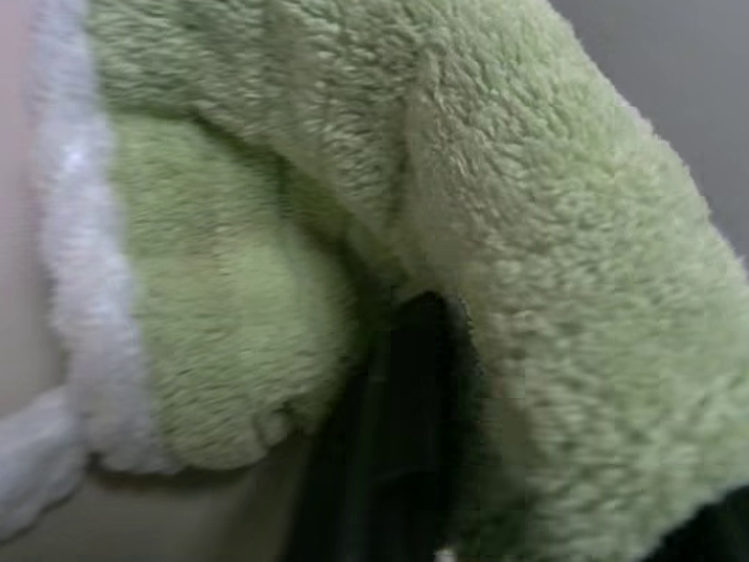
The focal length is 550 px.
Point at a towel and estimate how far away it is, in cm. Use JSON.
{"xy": [548, 251], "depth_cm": 6.0}
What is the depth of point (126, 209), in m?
0.08
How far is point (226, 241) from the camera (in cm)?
8.8
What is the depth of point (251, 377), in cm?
8.3
